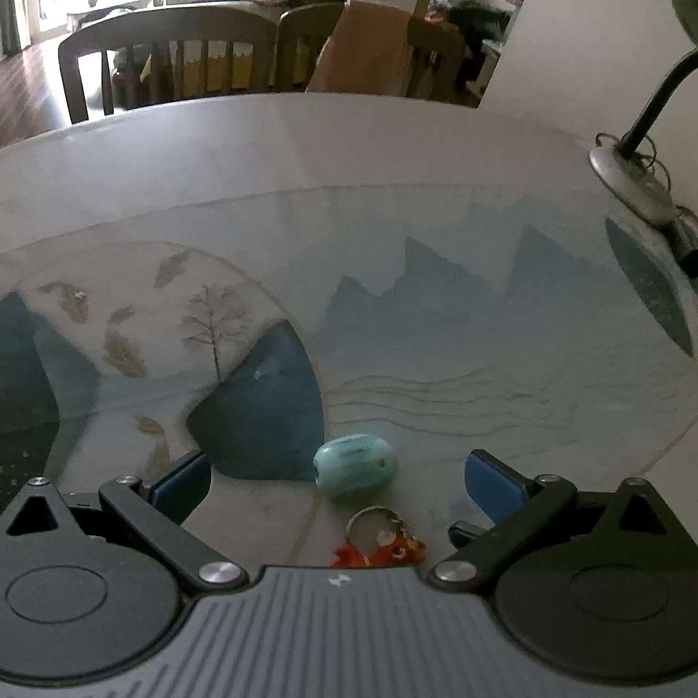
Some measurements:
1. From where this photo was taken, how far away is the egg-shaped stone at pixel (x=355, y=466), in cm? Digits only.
17.5
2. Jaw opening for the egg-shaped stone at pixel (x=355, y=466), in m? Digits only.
0.038
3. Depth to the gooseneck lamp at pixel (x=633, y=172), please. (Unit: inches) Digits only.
17.1
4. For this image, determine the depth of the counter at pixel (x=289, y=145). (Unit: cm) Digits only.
31.9
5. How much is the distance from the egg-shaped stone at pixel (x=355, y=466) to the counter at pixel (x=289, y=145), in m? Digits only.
0.281
